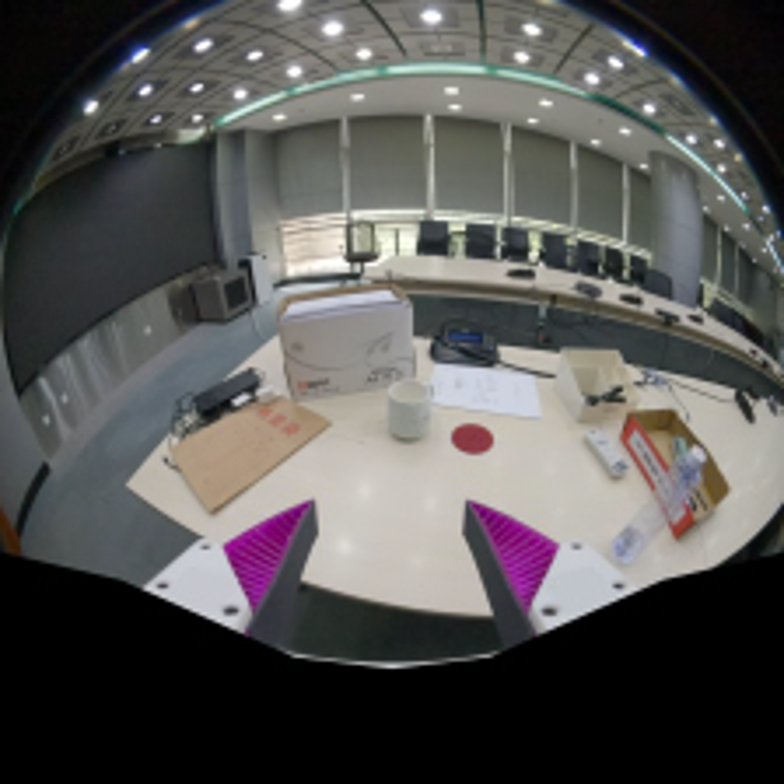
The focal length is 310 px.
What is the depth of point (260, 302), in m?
4.175
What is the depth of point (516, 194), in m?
4.228
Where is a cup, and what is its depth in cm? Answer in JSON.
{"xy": [411, 414], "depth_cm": 58.8}
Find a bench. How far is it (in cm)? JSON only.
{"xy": [386, 491], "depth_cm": 52.5}
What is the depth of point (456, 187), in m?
4.284
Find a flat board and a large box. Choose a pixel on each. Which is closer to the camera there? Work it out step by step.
Flat board: at (246, 449), depth ~ 60.2 cm
Large box: at (348, 341), depth ~ 69.5 cm
Compare the depths: 60.2 < 69.5
Closer: flat board
